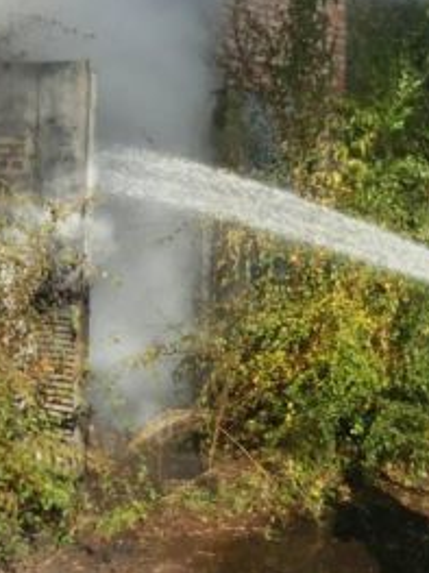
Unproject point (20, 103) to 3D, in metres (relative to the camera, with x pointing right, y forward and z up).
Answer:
(-0.96, 4.53, 0.92)

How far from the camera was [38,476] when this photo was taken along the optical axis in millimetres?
3929

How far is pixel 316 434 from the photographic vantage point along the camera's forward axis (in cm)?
475

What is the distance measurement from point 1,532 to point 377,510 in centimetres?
184

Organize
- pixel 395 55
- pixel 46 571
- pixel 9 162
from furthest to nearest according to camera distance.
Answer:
pixel 395 55, pixel 9 162, pixel 46 571

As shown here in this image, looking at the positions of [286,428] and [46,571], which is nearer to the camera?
[46,571]

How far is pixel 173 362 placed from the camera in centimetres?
541

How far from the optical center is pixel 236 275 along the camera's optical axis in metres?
4.90

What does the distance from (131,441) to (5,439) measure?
1.25 metres

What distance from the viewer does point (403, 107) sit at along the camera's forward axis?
534 cm

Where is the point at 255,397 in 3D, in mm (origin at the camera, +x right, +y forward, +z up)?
(226, 4853, -588)

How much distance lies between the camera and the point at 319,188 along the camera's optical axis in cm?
506

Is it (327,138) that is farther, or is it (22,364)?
(327,138)

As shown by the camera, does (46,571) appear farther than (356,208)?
No

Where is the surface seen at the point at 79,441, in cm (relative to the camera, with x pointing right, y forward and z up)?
(-63, 440, -73)

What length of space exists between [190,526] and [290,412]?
2.57 feet

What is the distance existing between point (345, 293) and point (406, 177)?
0.96 meters

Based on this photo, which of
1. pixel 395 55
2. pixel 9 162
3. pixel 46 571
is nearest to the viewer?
pixel 46 571

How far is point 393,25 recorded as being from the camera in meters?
7.22

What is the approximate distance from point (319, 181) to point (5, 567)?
8.44 ft

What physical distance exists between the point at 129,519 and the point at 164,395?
1.30 meters

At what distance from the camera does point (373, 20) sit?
7.42m

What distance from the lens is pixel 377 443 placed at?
4787 mm
